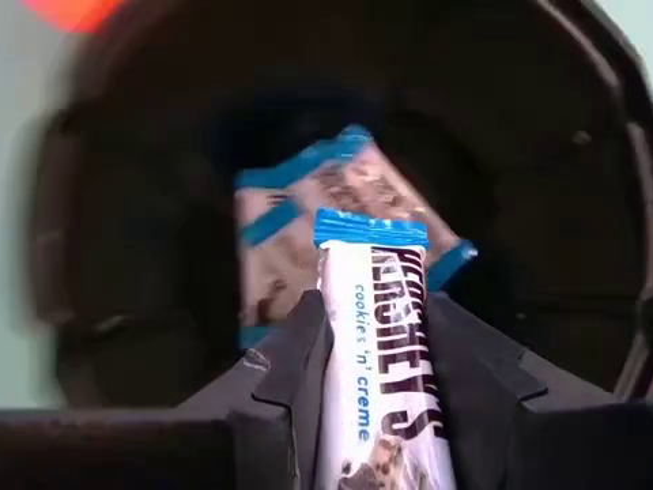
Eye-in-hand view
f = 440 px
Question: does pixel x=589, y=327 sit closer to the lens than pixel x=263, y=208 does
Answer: yes

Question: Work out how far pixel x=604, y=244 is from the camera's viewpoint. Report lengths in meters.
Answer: 0.149 metres

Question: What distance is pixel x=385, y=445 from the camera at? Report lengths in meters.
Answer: 0.079 metres

